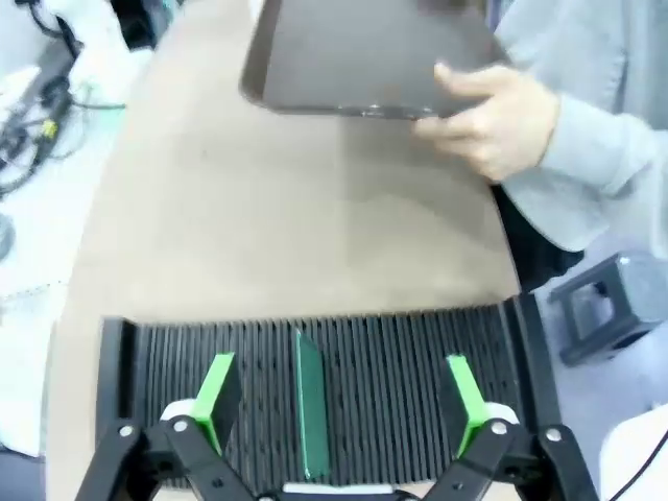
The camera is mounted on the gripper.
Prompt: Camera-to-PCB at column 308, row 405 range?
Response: 30.4 centimeters

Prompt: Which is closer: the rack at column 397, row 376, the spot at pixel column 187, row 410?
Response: the spot at pixel column 187, row 410

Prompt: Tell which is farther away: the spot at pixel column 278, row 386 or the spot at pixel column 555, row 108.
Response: the spot at pixel column 278, row 386

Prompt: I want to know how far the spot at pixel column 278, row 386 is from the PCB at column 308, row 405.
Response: 6.8 centimeters

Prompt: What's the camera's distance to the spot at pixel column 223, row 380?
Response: 11.5 centimeters

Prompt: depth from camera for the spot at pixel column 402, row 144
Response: 53.9 centimeters

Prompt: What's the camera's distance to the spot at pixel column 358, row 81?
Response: 34.1 centimeters

